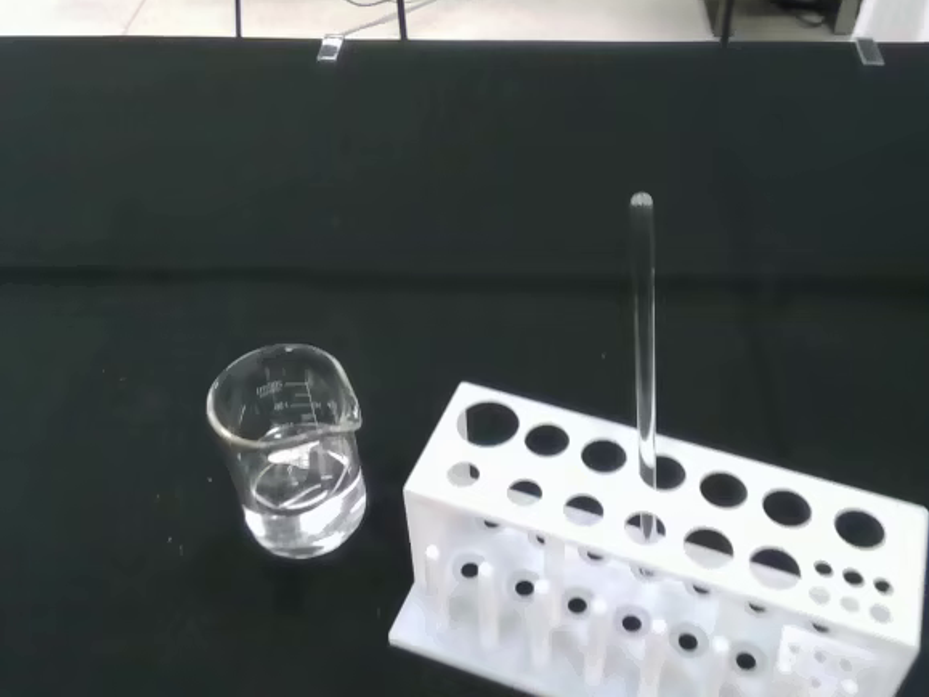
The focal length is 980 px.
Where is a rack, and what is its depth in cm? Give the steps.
Pixel: (660, 562)
Edge pixels: (408, 513), (916, 650)
Span in pixels = √((916 − 408)² + (650 − 513)²) = 526 px
Real span ≈ 22.5 cm
Depth = focal length × real span ÷ span in pixels = 980 × 22.5 ÷ 526 = 41.9 cm
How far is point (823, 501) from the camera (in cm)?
44.3
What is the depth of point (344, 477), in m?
0.506
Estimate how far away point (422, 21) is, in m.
2.547
